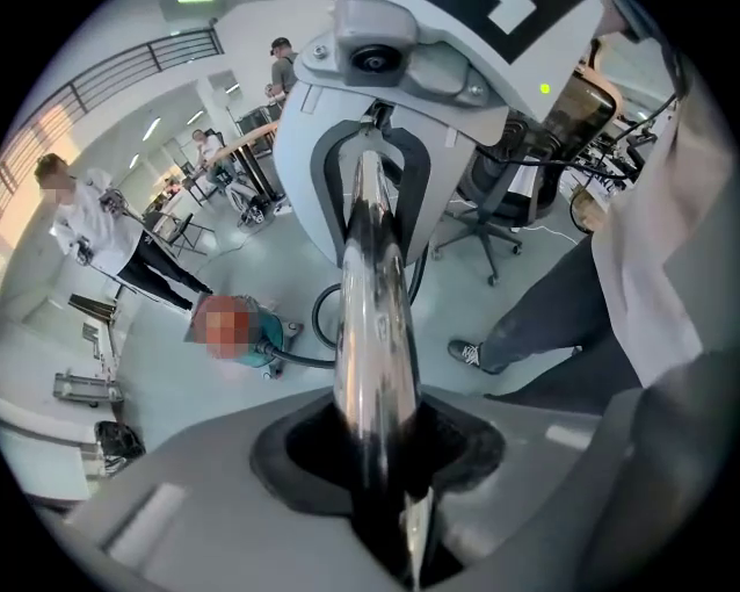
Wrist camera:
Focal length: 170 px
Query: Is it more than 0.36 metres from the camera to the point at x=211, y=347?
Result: Yes
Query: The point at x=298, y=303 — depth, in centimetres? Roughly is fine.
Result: Its depth is about 106 centimetres.
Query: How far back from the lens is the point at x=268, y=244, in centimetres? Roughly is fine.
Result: 140 centimetres from the camera.
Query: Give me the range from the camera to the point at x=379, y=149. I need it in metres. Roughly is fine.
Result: About 2.10 metres from the camera.
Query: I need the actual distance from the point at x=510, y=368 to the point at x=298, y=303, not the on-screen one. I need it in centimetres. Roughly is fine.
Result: roughly 125 centimetres
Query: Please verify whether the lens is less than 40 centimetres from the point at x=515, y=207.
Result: No
